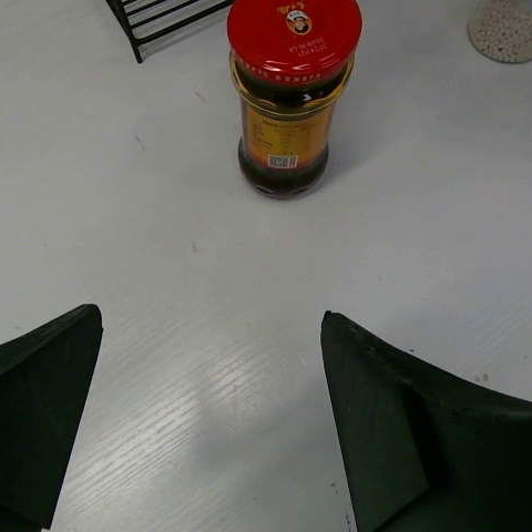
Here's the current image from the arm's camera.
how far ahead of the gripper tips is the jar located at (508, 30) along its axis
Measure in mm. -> 271 millimetres
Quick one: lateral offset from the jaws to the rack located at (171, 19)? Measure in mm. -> 47 millimetres to the left
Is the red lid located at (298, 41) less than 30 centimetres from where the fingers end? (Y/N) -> Y
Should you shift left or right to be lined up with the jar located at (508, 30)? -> right
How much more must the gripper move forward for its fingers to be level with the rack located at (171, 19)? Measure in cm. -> 34.0 centimetres
